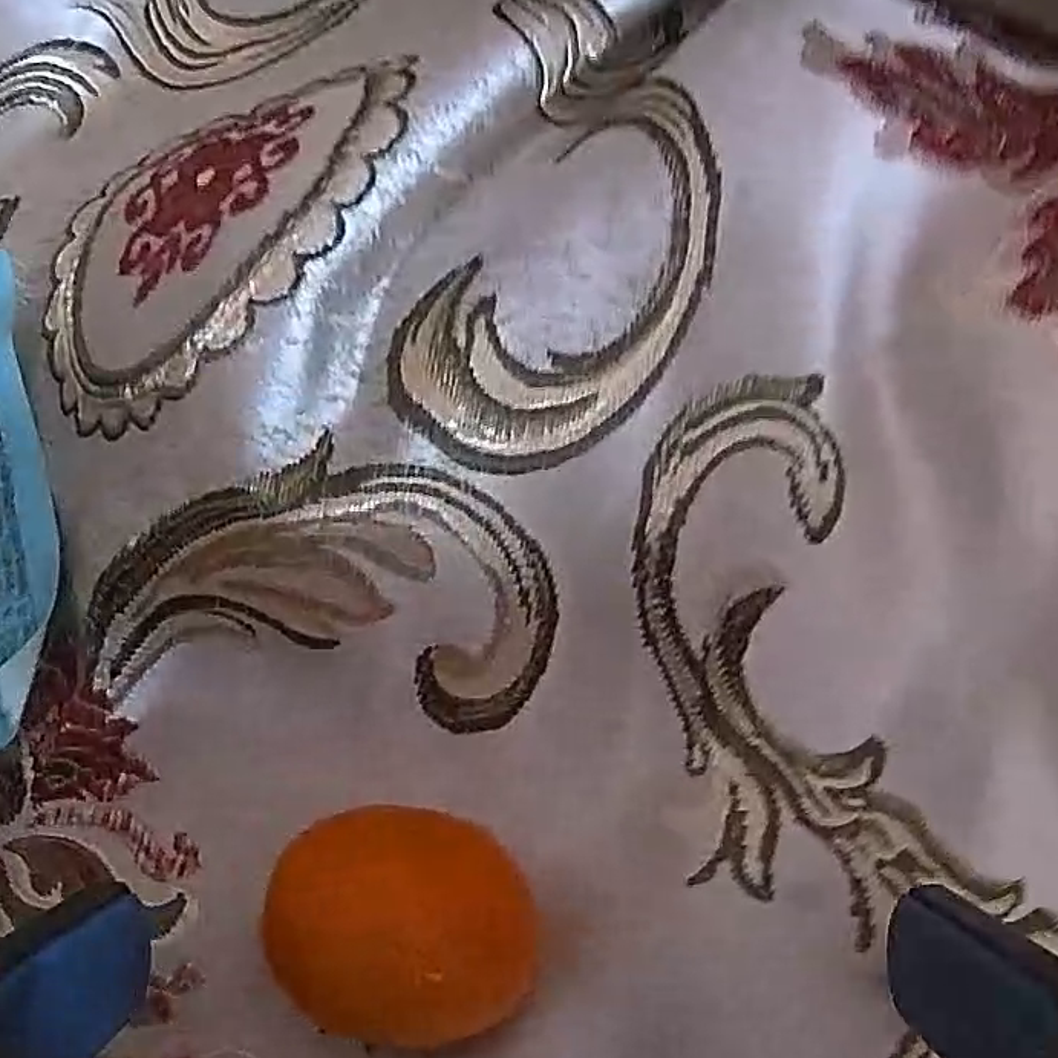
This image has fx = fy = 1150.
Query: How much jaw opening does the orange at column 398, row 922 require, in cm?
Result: Around 3.8 cm
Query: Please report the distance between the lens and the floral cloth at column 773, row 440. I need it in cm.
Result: Around 16.4 cm
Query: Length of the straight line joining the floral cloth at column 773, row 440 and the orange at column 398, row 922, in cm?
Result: Around 8.7 cm
